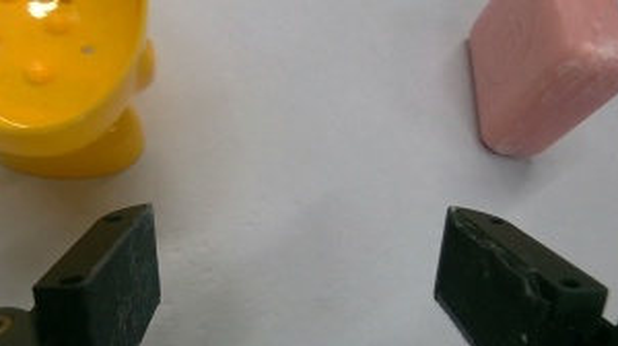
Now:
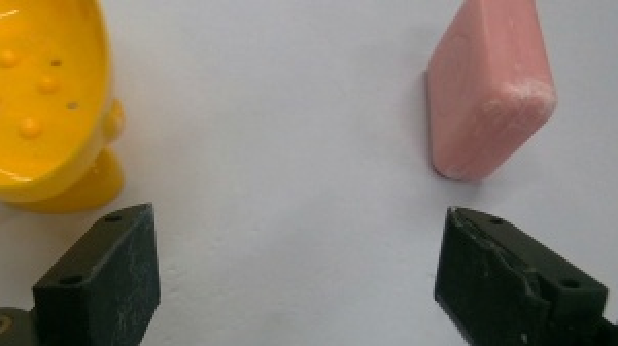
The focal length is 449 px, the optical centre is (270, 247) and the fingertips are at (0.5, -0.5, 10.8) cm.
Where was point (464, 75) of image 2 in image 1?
[527, 37]
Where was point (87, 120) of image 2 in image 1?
[108, 65]
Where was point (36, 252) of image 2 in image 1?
[45, 225]
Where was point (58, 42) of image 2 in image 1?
out of view
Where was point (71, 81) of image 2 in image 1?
[85, 21]
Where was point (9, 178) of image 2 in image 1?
[15, 128]
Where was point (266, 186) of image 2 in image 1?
[304, 155]
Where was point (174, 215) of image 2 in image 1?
[202, 184]
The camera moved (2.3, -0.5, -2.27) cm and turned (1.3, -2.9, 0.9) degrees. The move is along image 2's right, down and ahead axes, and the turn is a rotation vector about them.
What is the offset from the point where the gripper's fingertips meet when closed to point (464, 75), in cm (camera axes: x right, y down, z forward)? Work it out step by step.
Match in image 1: (527, 37)
Lens distortion: small
With the camera's turn undone = (527, 37) rotated by (-1.3, 2.9, -0.9) degrees = (552, 39)
Parallax in x = 552 - 464 = 88 px
Pixels from centre = 552 - 270 = 282 px
Depth = (focal length * move right - pixels from centre * move ahead) / parallax = (449 * 2.3 - 282 * (-2.27)) / 88 = (1032.7 - (-640.14)) / 88 = 1672.84 / 88 = 19.0 cm
Right of the camera ≈ 8.3 cm
Down from the camera ≈ -7.4 cm
From the fingertips = (right, down, depth) - fingertips = (8.3, -7.4, 19.0) - (0.5, -0.5, 10.8) = (7.8, -6.9, 8.2) cm
Between the fingers? no
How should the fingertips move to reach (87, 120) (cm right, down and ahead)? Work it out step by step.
Match in image 1: (108, 65)
Lens distortion: small
With the camera's turn undone = (108, 65) rotated by (-1.3, 2.9, -0.9) degrees = (132, 82)
Parallax in x = 132 - 87 = 45 px
Pixels from centre = 132 - 270 = -138 px
Depth = (focal length * move right - pixels from centre * move ahead) / parallax = (449 * 2.3 - (-138) * (-2.27)) / 45 = (1032.7 - 313.26) / 45 = 719.44 / 45 = 16.0 cm
Right of the camera = (x - centre x) * depth / focal length = (87 - 270) * 16.0 / 449 = -6.5 cm
Down from the camera = (y - centre y) * depth / focal length = (120 - 247) * 16.0 / 449 = -4.5 cm
From the fingertips = (right, down, depth) - fingertips = (-6.5, -4.5, 16.0) - (0.5, -0.5, 10.8) = (-7.0, -4.0, 5.2) cm
Between the fingers? no
